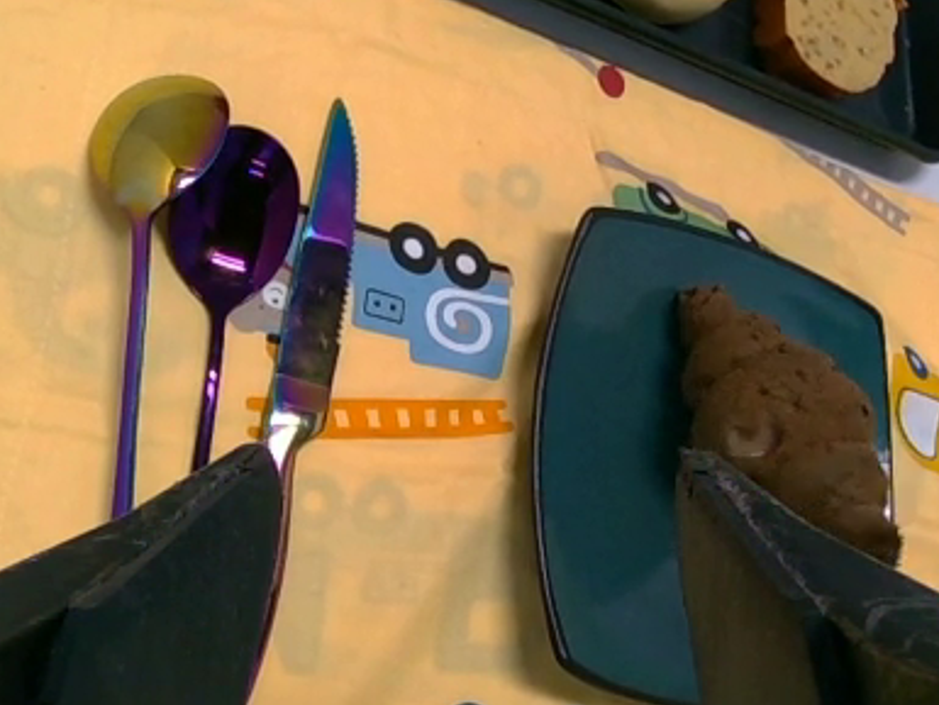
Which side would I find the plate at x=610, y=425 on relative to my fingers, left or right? Right.
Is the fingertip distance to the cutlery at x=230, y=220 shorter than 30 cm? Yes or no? Yes.
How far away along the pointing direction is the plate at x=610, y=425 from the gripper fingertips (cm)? 12.2 cm.
